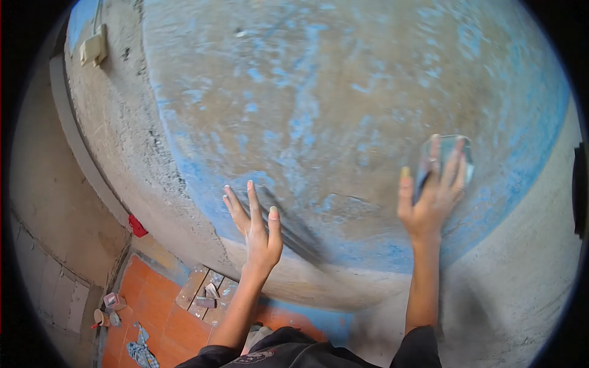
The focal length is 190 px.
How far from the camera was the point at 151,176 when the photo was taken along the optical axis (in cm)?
42.7

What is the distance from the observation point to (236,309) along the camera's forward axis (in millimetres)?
303

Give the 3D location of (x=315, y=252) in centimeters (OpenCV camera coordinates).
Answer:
(4.6, 16.8, 49.8)

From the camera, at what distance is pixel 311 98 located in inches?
8.25

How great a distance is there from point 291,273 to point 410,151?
626 millimetres

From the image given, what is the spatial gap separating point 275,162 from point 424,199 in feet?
0.775

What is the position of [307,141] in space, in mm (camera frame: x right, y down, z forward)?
(12, -69, 258)

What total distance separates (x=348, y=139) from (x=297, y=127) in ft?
0.233

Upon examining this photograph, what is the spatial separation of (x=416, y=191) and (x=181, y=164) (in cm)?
44.5

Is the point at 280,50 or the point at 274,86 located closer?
the point at 280,50

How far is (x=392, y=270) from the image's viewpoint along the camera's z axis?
514 millimetres

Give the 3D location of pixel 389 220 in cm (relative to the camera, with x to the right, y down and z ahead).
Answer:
(18.0, 5.9, 34.3)

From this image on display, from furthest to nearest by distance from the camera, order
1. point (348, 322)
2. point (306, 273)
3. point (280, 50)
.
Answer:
point (348, 322) → point (306, 273) → point (280, 50)

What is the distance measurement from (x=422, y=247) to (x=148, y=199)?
82.9 centimetres

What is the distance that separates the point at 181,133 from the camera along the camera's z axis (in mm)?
290

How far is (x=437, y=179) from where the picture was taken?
0.210m

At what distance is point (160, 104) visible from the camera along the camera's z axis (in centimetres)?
24.4

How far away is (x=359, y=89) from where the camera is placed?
0.612 feet

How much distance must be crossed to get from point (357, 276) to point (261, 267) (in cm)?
40.3

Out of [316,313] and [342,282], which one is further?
[316,313]

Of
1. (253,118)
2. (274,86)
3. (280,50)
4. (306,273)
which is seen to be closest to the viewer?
(280,50)

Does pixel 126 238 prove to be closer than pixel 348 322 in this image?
No

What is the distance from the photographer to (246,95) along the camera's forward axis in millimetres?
220
